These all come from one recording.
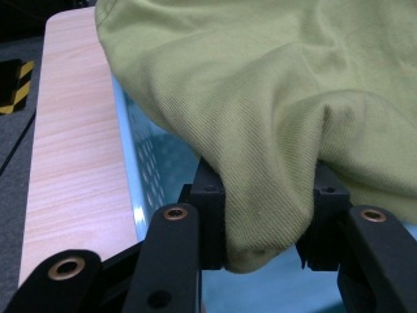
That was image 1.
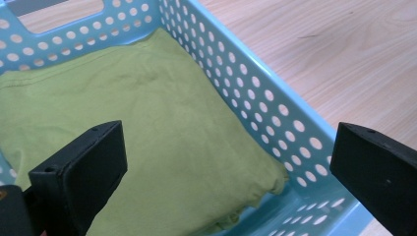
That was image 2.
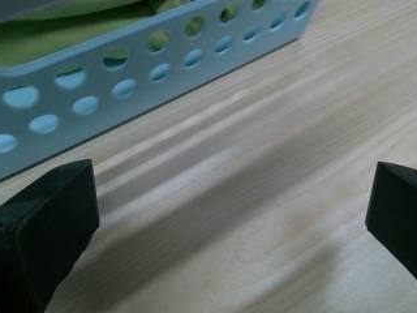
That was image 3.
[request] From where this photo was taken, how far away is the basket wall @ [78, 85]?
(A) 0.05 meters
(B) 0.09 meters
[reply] B
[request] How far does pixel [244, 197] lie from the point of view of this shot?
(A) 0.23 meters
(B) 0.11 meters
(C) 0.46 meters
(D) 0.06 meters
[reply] B
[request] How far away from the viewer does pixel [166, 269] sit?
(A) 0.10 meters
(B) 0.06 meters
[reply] A
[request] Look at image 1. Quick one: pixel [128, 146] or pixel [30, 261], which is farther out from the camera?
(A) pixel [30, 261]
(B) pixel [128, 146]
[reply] A
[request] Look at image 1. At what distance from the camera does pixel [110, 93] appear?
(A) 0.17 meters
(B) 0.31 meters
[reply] B
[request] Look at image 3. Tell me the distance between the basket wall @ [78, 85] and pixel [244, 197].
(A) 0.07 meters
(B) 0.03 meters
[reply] A
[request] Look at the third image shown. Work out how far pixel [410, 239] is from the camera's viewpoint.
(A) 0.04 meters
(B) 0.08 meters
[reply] B
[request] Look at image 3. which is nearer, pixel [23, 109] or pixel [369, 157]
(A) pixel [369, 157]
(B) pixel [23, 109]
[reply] B
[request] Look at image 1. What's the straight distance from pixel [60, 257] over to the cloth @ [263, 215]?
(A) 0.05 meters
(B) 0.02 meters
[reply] A
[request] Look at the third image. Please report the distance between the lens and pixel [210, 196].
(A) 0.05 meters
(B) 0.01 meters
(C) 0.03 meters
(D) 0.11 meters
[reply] D
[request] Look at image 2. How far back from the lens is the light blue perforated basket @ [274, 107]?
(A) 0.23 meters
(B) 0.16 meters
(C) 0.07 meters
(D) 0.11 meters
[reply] B
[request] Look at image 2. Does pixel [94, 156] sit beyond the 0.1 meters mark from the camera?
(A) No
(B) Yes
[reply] A
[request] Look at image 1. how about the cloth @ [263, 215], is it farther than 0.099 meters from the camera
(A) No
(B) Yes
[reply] A
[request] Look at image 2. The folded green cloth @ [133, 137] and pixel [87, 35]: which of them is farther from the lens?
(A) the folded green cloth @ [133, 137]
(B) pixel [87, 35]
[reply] B
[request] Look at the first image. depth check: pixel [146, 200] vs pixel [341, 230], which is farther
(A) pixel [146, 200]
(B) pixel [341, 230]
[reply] A
